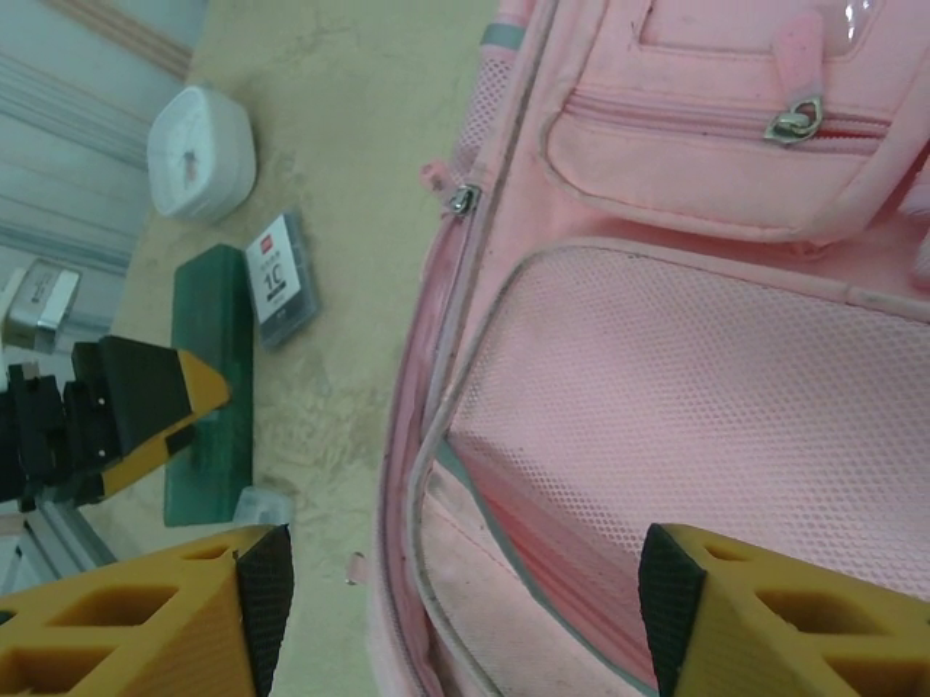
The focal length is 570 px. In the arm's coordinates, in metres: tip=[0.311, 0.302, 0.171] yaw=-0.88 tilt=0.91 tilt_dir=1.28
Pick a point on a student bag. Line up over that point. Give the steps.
Student bag: pixel (698, 437)
Where the gripper would land: (643, 526)
Error right in the image ≈ 0.016 m
Error up in the image ≈ 0.024 m
Image right, in the arm's axes = (cos(yaw), sin(yaw)) = (cos(-0.88), sin(-0.88)) = (0.637, -0.771)
Image up, in the arm's axes = (-sin(yaw), cos(yaw)) = (0.771, 0.637)
Move = error right × image right + error up × image up = 0.016 × (0.637, -0.771) + 0.024 × (0.771, 0.637) = (0.029, 0.003) m
New position = tip + move = (0.311, 0.302) + (0.029, 0.003) = (0.340, 0.305) m
Distance to move = √(0.029² + 0.003²) = 0.029 m
Lined up before the move (within 0.02 m)? 0.029 ≥ 0.02, so no
